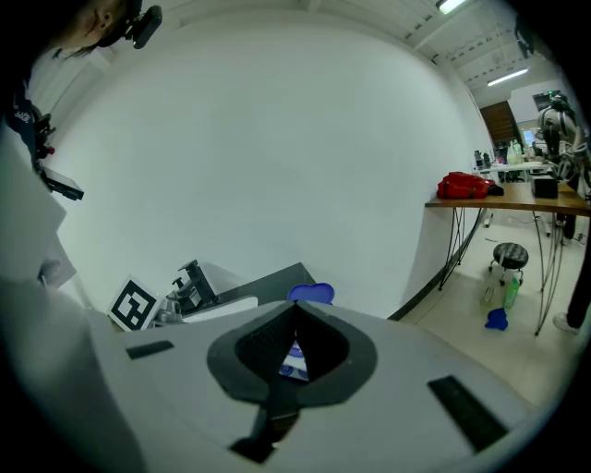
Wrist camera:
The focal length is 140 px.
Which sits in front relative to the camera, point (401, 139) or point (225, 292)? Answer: point (225, 292)
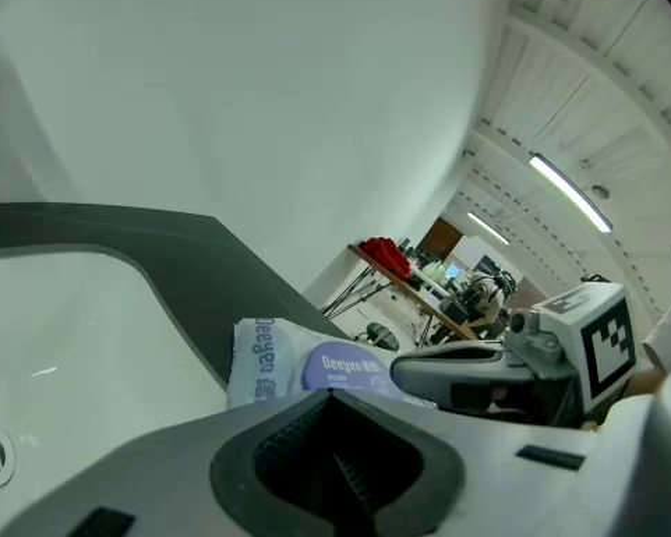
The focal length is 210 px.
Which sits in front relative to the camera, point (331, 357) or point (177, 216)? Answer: point (331, 357)
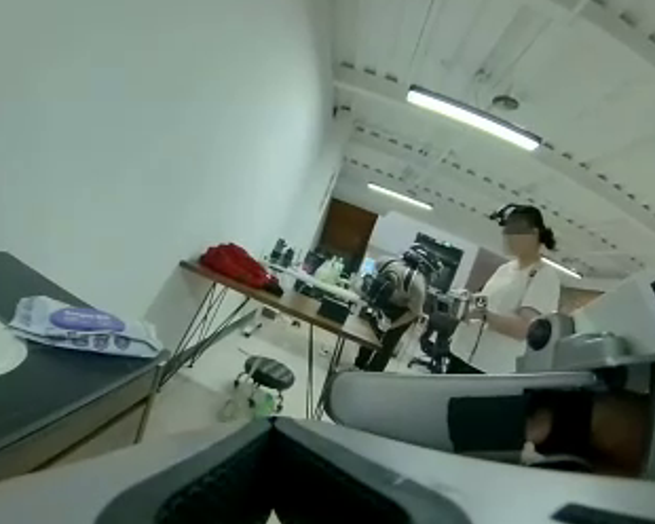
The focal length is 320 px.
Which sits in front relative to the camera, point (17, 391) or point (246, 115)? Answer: point (17, 391)
